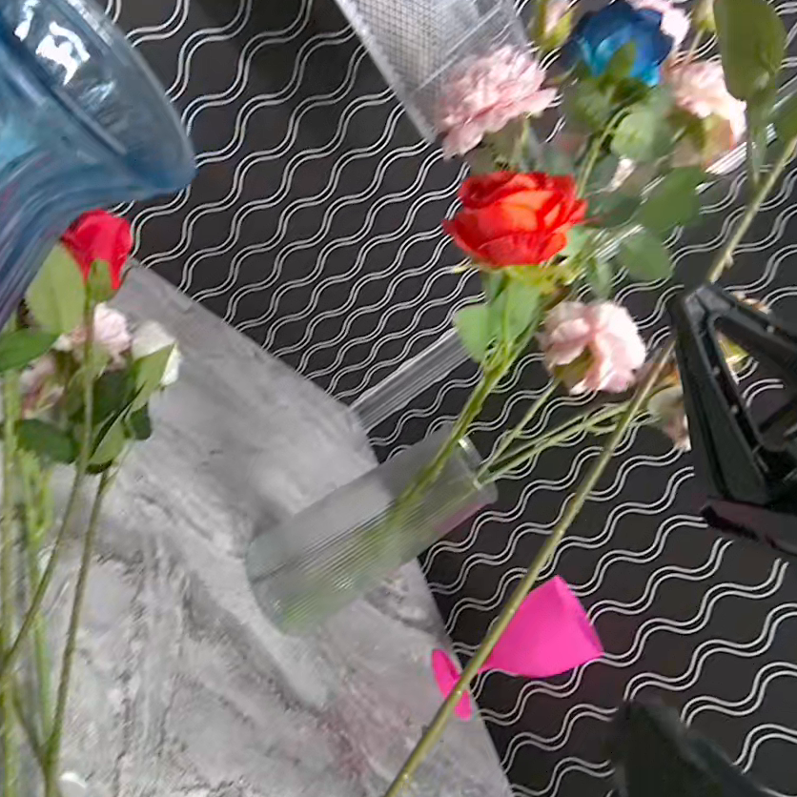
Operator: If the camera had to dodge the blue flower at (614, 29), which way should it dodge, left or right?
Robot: Left.
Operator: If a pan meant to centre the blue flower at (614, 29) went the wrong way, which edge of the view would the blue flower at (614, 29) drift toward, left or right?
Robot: Right.
